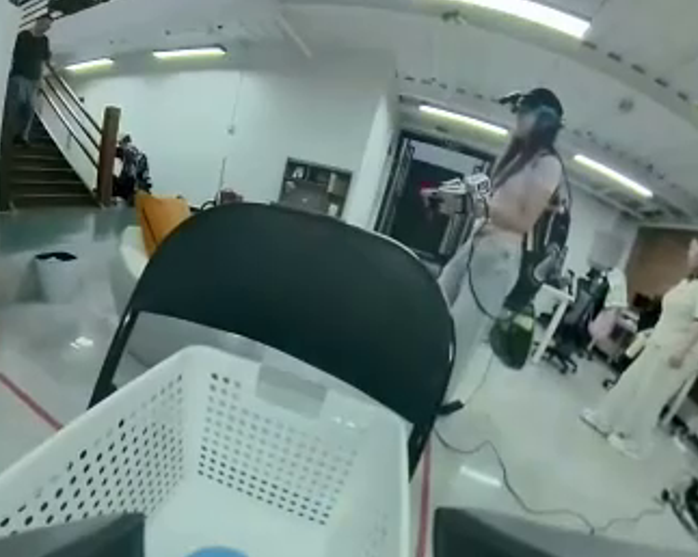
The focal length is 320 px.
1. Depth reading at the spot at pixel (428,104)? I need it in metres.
4.4 meters
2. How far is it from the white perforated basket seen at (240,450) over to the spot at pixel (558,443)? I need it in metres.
2.1 meters
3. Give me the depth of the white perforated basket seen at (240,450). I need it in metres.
0.3 meters
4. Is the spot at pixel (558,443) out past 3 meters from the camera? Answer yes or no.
no
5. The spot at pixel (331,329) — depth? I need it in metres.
0.4 meters
